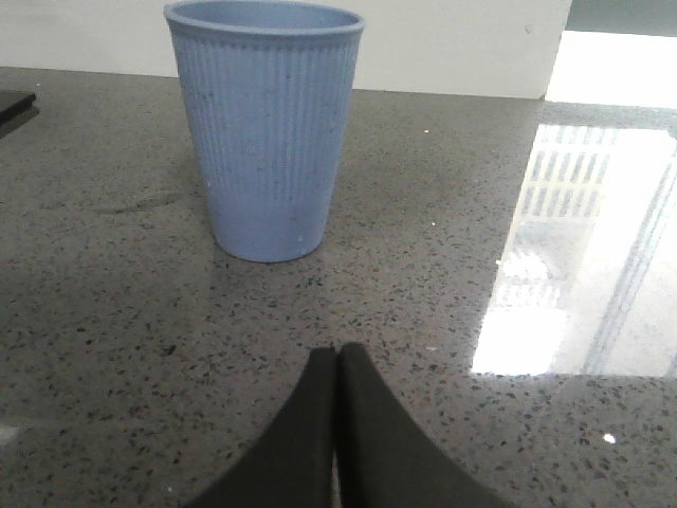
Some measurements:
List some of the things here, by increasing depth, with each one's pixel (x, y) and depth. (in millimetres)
1. blue plastic cup: [266, 86]; 192 mm
2. black flat object: [13, 104]; 402 mm

